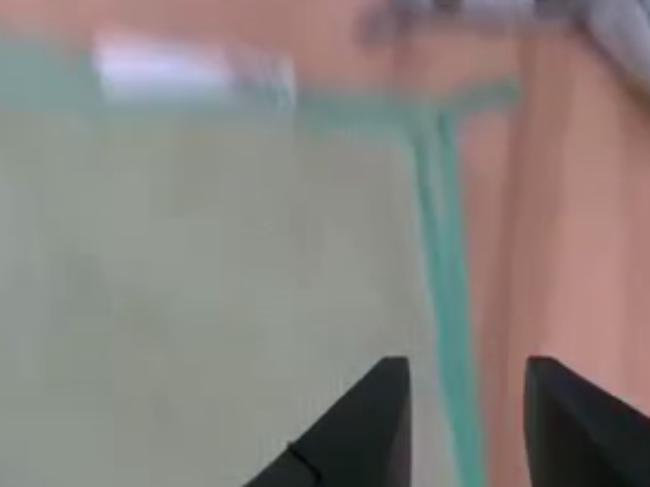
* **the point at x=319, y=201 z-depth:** 0.225 m
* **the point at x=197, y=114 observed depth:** 0.234 m
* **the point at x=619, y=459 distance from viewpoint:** 0.069 m
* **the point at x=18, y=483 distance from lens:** 0.166 m
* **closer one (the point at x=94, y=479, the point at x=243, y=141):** the point at x=94, y=479
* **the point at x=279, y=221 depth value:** 0.218 m
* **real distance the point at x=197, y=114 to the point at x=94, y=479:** 0.115 m
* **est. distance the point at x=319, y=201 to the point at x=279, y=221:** 0.015 m
